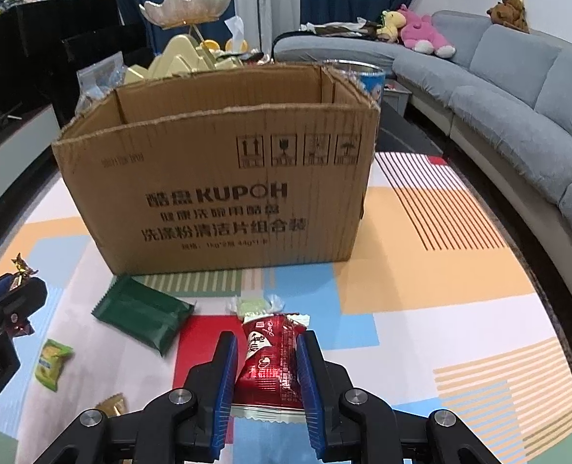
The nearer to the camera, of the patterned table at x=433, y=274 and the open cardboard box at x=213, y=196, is the open cardboard box.
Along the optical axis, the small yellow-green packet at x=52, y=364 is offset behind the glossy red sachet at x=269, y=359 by 0.065 metres.
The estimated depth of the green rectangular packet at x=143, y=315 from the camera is 0.221 metres.
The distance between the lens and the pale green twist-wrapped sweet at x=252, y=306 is 0.232 metres.
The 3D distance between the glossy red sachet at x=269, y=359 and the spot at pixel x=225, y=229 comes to 0.141 metres.
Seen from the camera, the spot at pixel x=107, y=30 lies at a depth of 1.440 metres.
